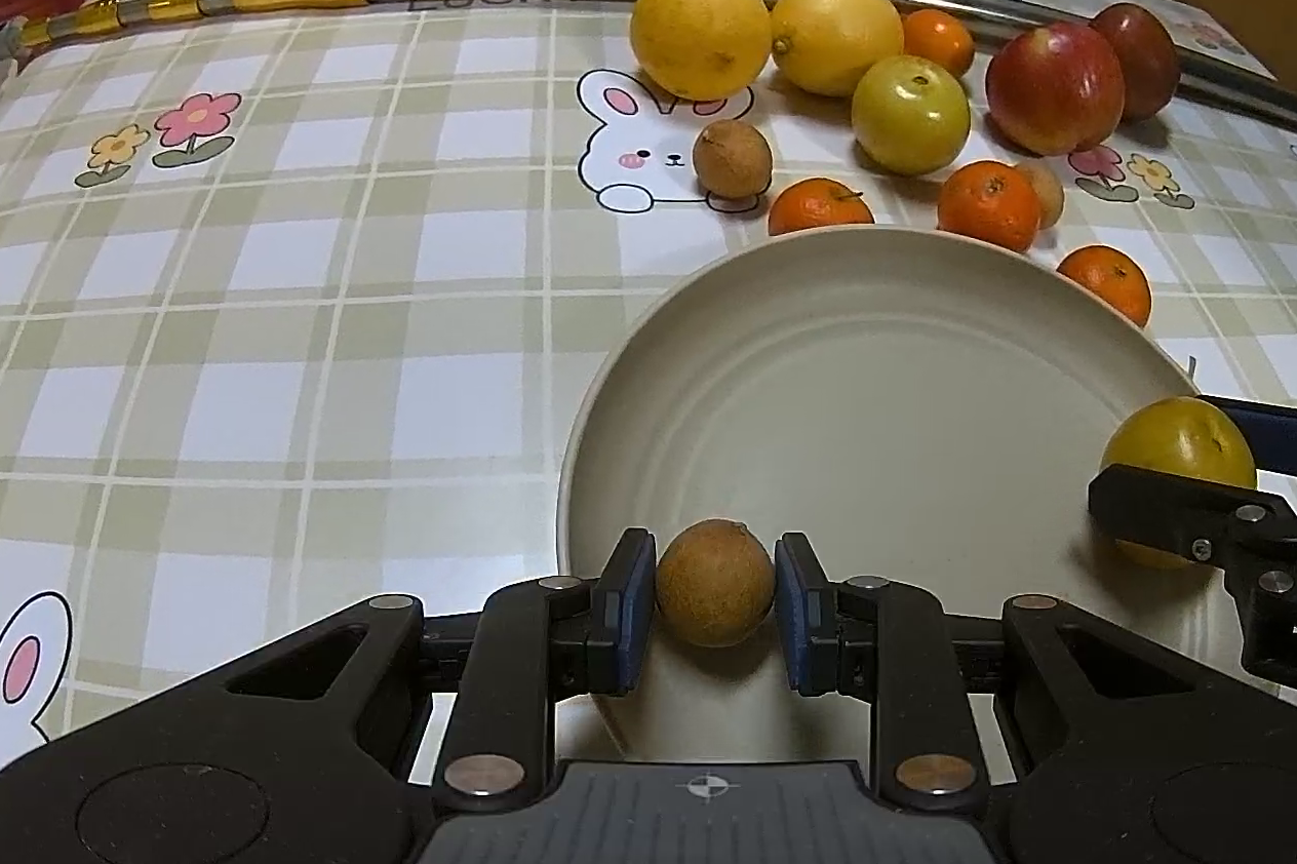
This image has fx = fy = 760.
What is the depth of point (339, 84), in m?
0.27
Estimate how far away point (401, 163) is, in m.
0.25
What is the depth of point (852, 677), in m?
0.10
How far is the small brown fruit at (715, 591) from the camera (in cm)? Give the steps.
Real size ≈ 2.5 cm
Edges: (715, 518), (715, 650)
Size in pixels = 650 − 518 = 132 px
Distance from the camera = focal length × real size / size in pixels = 760 × 2.5 / 132 = 14.4 cm
